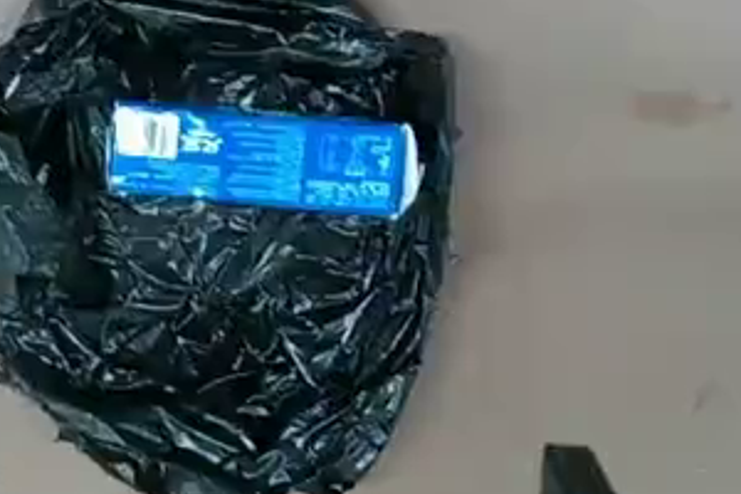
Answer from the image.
Q1. is the blue pack near x=216, y=154 thinner than 90 mm across
Options: Yes | No
A1. Yes

Q2. Length of the blue pack near x=216, y=154?
Options: 86 mm | 127 mm | 187 mm
A2. 187 mm

Q3. What's the length of the vector from the blue pack near x=216, y=154 to the black bag near x=226, y=351?
Options: 159 mm | 333 mm
A3. 159 mm

Q4. How far is the blue pack near x=216, y=154 from where the picture was taken?
Options: 266 mm | 1226 mm | 2632 mm | 571 mm
A4. 571 mm

Q5. Looking at this photo, what's the depth of the black bag?
Options: 655 mm | 136 mm | 299 mm | 62 mm
A5. 655 mm

